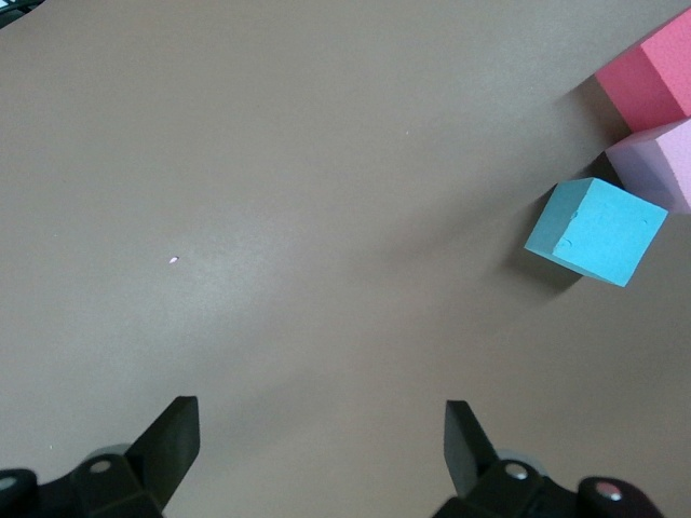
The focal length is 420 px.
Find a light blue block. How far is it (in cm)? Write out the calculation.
Position in the image: (596, 229)
Opposite edges: (546, 206), (643, 252)
Span in the image = sqrt((643 - 546)^2 + (252 - 206)^2) = 107 px
True span ≈ 7.7 cm
Distance from the camera = focal length * true span / span in the image = 420 * 7.7 / 107 = 30.2 cm
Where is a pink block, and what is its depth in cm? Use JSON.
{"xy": [646, 81], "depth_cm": 29.5}
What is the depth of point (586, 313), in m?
0.36
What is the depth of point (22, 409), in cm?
41.0
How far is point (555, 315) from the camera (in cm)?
36.6
